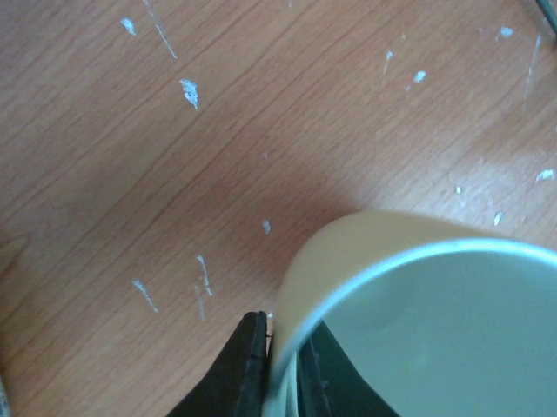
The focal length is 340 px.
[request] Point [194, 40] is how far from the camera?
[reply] 15.2 centimeters from the camera.
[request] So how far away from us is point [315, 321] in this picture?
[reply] About 7.8 centimeters from the camera.
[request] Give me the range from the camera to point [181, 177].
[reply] Around 15.8 centimeters.
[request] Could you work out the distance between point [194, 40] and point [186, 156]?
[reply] Straight line: 5.2 centimeters.
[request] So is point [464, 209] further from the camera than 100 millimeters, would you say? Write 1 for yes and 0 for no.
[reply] 1
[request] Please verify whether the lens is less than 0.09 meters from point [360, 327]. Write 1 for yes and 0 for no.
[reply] 0
